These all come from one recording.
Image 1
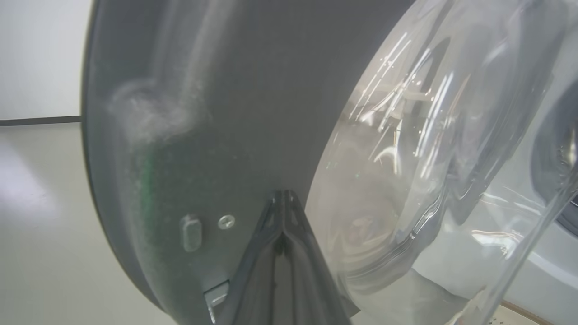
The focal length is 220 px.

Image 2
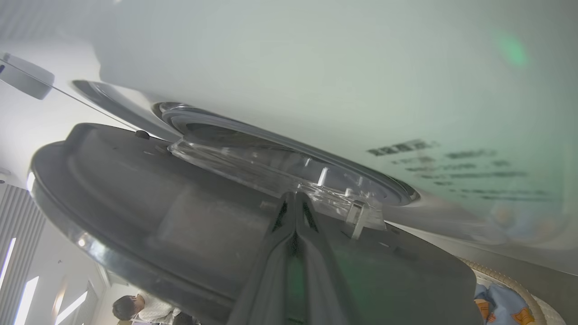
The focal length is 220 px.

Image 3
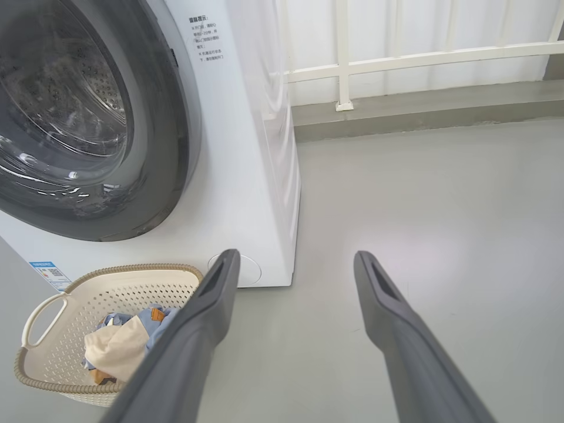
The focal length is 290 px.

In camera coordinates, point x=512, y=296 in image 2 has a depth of 0.342 m.
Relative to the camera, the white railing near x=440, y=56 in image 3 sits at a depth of 1.083 m.
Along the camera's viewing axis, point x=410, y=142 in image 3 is 1.055 m out.
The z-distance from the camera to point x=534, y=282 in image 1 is 0.372 m.
